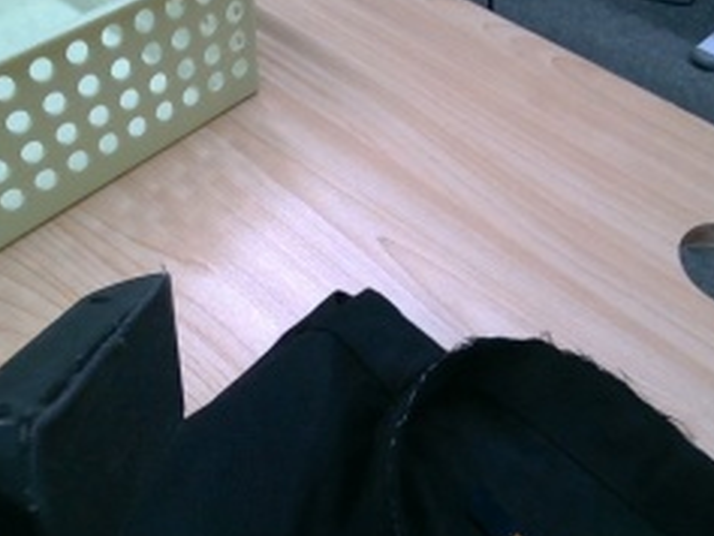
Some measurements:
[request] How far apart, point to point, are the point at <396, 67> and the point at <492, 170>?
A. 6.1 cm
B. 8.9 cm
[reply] B
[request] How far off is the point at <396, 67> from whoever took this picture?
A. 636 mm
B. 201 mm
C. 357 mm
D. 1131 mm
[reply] C
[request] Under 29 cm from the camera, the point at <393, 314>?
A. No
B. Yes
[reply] B
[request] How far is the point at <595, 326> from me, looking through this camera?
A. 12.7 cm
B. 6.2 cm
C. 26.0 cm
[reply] C
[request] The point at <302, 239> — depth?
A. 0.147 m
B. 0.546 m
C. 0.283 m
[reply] C
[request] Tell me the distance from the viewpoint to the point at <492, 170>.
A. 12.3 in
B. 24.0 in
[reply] A
